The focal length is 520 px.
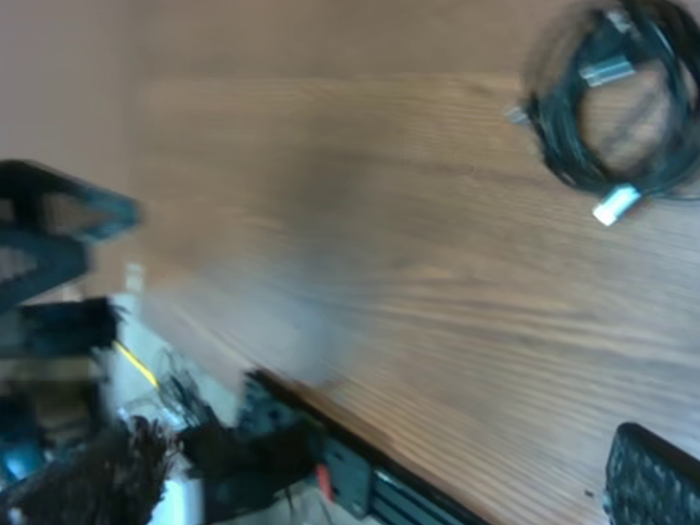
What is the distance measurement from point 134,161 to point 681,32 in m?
0.849

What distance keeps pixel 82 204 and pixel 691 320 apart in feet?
1.239

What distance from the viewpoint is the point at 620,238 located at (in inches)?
12.97

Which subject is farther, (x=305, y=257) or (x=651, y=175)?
(x=305, y=257)

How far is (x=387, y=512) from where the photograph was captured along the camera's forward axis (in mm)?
500

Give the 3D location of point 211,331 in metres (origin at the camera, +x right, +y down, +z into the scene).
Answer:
(-0.198, 0.099, 0.770)

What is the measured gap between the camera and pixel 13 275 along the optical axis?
0.240 m

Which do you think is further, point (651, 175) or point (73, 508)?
point (651, 175)

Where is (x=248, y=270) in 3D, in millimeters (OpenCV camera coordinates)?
(-128, 10, 678)

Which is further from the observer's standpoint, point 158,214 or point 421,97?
point 158,214

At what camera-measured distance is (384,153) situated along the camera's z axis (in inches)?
18.91

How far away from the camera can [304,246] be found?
583mm

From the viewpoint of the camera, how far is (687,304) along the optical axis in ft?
0.994

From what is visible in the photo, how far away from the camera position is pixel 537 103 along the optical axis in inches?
14.21

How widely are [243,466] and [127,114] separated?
26.53 inches

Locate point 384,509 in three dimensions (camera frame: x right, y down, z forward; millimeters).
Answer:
(34, 239, 504)

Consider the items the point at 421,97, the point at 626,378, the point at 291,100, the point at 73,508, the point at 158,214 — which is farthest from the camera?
the point at 158,214

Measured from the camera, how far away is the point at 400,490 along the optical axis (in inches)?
19.04

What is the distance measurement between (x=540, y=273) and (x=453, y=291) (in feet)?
0.271

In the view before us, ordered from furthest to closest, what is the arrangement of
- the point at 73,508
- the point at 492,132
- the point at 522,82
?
1. the point at 492,132
2. the point at 522,82
3. the point at 73,508

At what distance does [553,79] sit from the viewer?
0.353 meters

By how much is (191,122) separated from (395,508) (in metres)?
0.566

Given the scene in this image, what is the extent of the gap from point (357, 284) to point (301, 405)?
17.6 centimetres
